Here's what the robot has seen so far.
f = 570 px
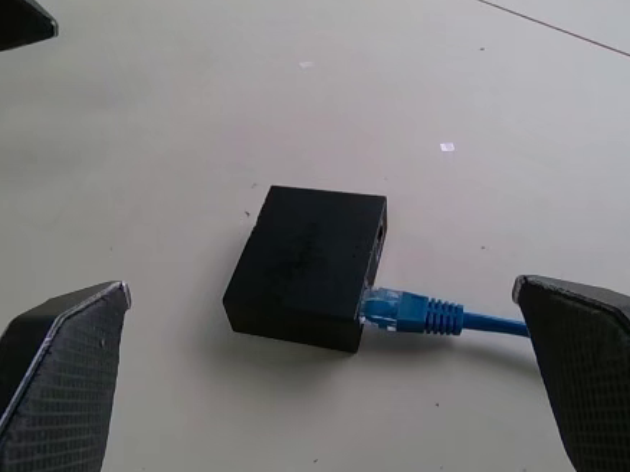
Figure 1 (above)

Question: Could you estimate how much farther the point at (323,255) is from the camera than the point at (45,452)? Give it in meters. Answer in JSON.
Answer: {"estimate_m": 0.124}

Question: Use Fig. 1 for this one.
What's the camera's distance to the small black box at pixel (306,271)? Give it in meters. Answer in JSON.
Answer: {"estimate_m": 0.185}

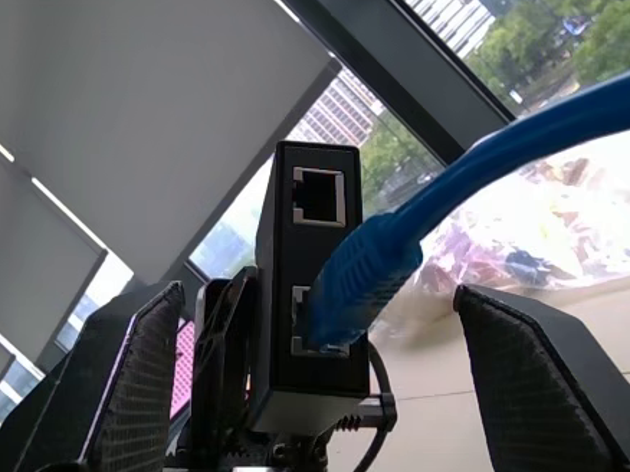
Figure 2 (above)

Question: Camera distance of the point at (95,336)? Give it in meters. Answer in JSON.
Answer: {"estimate_m": 0.073}

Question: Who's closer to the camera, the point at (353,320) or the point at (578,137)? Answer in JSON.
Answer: {"estimate": "point at (578,137)"}

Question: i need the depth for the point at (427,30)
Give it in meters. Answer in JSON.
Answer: {"estimate_m": 1.156}

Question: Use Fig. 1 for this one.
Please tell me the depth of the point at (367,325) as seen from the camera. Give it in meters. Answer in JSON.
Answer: {"estimate_m": 0.185}

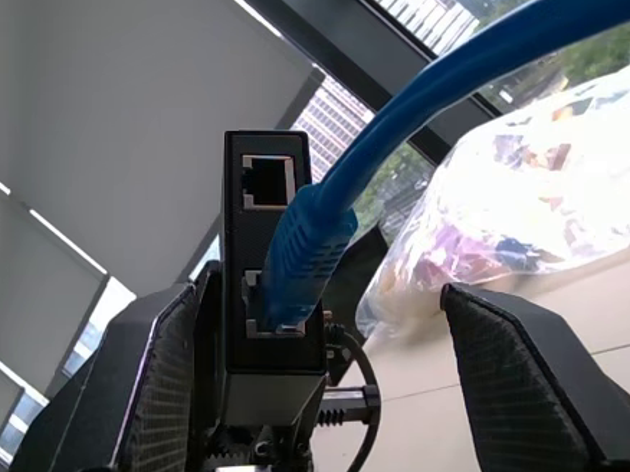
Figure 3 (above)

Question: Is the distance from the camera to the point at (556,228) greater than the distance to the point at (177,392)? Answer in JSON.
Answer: {"estimate": true}

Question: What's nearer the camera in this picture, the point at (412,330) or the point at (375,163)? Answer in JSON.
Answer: {"estimate": "point at (375,163)"}

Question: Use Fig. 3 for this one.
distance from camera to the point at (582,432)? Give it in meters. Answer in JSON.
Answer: {"estimate_m": 0.062}

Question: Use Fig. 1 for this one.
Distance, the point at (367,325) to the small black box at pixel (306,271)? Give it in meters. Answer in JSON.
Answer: {"estimate_m": 0.026}

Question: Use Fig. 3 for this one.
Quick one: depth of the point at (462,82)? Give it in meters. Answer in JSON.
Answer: {"estimate_m": 0.064}

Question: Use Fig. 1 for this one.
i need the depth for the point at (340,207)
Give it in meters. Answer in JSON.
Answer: {"estimate_m": 0.201}

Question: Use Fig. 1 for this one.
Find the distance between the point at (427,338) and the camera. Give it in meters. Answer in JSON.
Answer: {"estimate_m": 0.179}

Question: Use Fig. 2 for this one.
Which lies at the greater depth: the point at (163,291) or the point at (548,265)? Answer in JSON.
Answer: {"estimate": "point at (548,265)"}

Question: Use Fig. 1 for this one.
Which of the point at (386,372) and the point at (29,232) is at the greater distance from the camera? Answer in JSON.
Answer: {"estimate": "point at (29,232)"}

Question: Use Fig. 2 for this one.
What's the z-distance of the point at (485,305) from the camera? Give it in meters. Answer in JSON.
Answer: {"estimate_m": 0.093}

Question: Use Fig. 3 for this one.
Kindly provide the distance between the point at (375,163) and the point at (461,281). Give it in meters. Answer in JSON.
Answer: {"estimate_m": 0.499}

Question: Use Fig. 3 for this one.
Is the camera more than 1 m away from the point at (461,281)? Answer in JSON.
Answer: {"estimate": false}

